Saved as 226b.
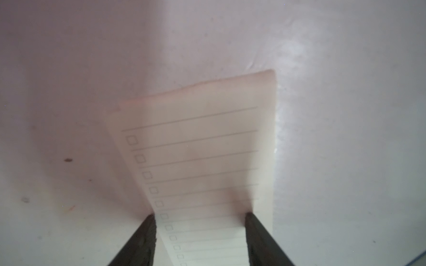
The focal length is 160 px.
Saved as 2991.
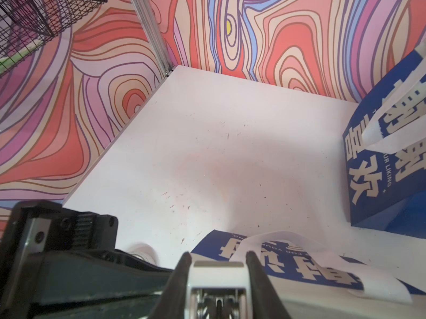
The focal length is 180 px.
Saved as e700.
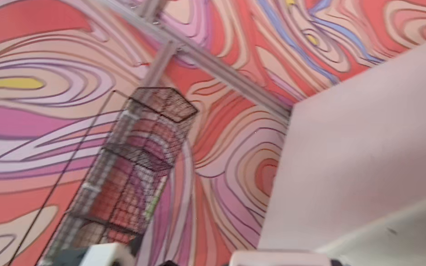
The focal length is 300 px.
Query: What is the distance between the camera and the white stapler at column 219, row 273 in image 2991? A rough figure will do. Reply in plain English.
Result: The white stapler at column 219, row 273 in image 2991 sits 7 centimetres from the camera.
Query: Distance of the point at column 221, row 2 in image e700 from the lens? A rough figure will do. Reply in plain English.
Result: The point at column 221, row 2 in image e700 has a depth from the camera of 66 centimetres.
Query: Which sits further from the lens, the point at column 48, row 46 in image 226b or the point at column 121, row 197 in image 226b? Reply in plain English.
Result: Of the point at column 121, row 197 in image 226b and the point at column 48, row 46 in image 226b, the camera is farther from the point at column 121, row 197 in image 226b.
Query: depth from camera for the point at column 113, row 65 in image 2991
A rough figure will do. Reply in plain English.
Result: The distance from the camera to the point at column 113, row 65 in image 2991 is 55 centimetres.
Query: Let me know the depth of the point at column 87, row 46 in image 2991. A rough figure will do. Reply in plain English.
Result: Along the camera's viewing axis, the point at column 87, row 46 in image 2991 is 47 centimetres out.
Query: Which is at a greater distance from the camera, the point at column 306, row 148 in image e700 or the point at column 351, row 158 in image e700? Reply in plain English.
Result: Measured from the camera, the farther of the point at column 306, row 148 in image e700 and the point at column 351, row 158 in image e700 is the point at column 306, row 148 in image e700.
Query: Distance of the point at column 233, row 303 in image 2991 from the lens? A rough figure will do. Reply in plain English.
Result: Relative to the camera, the point at column 233, row 303 in image 2991 sits at a depth of 7 centimetres.
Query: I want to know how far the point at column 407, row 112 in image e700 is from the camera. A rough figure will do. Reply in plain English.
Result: The z-distance from the camera to the point at column 407, row 112 in image e700 is 48 centimetres.
